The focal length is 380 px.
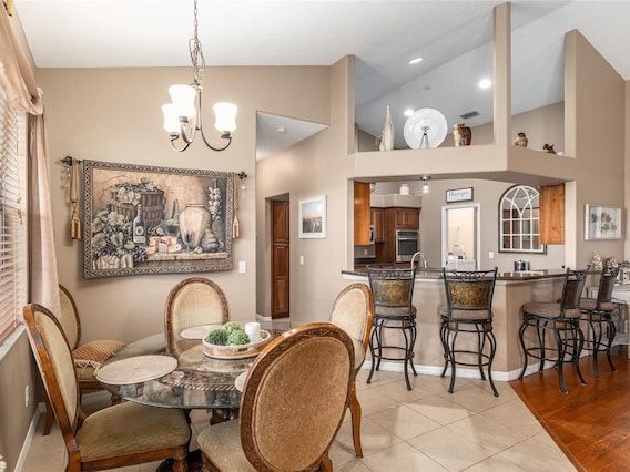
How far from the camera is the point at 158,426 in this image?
71.2 inches

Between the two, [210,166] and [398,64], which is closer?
[210,166]

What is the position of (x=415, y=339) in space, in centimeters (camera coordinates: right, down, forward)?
(100, 104, 387)

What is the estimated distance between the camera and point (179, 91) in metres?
2.00

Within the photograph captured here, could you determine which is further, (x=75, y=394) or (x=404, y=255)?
(x=404, y=255)

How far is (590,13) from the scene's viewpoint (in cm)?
420

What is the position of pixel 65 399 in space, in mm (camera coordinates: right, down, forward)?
(-1061, 696, 1583)

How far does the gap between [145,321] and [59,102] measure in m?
1.98

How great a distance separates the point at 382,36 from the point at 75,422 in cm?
397

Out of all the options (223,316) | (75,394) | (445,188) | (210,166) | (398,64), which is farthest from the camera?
(445,188)

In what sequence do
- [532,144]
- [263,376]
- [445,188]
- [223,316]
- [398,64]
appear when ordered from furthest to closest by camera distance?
1. [445,188]
2. [532,144]
3. [398,64]
4. [223,316]
5. [263,376]

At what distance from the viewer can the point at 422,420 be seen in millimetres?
2936

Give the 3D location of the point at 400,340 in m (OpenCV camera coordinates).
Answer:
(0.90, 1.11, 4.06)

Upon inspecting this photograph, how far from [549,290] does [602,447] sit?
189cm

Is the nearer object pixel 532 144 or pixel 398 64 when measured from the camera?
pixel 398 64

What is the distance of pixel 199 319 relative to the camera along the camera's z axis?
289cm

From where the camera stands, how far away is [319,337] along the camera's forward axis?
1.37m

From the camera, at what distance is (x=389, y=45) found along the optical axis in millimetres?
4096

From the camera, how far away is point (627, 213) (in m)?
5.35

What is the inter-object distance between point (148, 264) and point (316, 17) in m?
2.58

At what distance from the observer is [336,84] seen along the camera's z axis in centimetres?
435

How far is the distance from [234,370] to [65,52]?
110 inches

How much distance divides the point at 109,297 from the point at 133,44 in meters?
2.09
